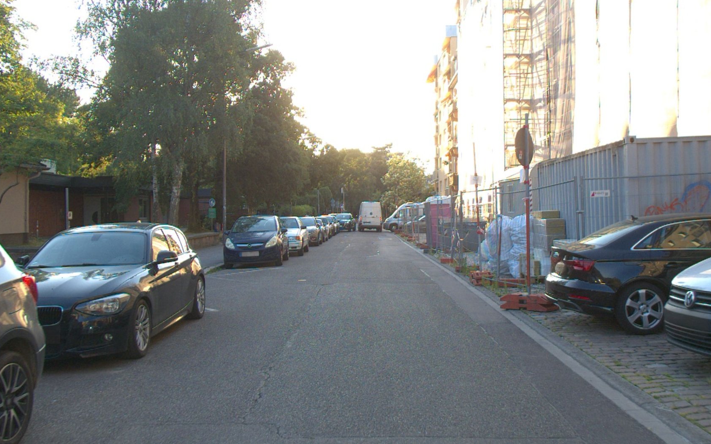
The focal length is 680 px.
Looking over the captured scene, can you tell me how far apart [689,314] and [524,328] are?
9.96 feet

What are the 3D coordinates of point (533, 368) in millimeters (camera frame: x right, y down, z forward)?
(1794, 1398, 6801)

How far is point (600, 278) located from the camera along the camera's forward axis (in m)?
8.36

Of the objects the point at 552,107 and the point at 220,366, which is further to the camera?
the point at 552,107

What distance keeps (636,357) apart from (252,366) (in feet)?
13.1

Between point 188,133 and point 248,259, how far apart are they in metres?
8.59

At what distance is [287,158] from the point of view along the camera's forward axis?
45.4 meters

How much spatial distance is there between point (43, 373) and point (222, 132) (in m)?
24.7

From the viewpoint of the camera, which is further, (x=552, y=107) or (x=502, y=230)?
(x=552, y=107)

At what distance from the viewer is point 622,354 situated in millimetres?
7241

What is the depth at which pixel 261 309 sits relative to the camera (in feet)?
36.3

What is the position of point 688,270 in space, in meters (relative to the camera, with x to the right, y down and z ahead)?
(3.35, 0.47, 6.75)

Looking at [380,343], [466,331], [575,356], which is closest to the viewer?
[575,356]

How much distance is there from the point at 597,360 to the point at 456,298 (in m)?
5.24

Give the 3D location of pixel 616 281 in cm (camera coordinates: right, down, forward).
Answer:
(323, 71, 834)

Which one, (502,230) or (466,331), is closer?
(466,331)

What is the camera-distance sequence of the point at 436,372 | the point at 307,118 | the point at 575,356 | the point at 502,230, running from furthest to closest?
the point at 307,118 > the point at 502,230 > the point at 575,356 > the point at 436,372

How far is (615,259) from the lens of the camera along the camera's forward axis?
8.35 m

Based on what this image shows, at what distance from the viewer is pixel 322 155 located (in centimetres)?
7293

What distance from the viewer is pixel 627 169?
10.9 m

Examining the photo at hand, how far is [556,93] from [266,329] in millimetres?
21250

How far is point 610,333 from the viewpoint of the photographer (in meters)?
8.43

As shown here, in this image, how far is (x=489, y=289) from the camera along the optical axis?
13479mm
